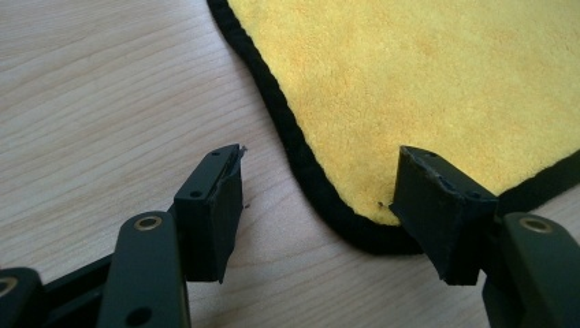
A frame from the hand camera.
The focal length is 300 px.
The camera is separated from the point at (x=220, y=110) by 13.1 centimeters.
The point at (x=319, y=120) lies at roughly 12.8 centimeters from the camera.
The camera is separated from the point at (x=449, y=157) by 10.6 centimeters.
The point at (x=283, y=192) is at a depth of 11.3 centimeters.
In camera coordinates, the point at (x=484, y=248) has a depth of 6.4 centimeters.
